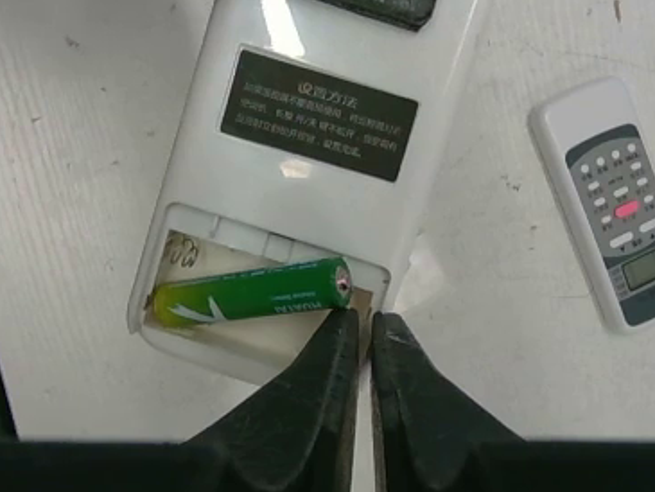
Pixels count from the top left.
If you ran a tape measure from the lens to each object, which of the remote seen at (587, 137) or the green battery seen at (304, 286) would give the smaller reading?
the green battery

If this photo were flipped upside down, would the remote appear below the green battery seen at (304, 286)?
yes

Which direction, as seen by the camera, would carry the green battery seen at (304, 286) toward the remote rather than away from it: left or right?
right

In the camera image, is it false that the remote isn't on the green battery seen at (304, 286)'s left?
no

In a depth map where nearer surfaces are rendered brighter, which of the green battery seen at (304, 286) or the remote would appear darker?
the remote

